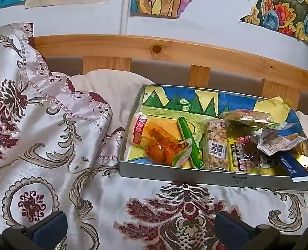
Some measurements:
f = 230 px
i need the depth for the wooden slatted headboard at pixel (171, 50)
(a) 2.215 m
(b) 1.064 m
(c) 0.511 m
c
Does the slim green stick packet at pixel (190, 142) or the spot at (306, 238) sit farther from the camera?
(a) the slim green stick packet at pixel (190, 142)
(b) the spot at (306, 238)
a
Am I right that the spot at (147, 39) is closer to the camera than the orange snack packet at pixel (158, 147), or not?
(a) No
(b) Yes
a
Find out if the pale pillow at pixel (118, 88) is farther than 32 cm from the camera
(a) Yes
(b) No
a
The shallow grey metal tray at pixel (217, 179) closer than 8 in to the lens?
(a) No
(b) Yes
a
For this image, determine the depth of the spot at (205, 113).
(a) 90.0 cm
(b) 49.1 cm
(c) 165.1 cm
b
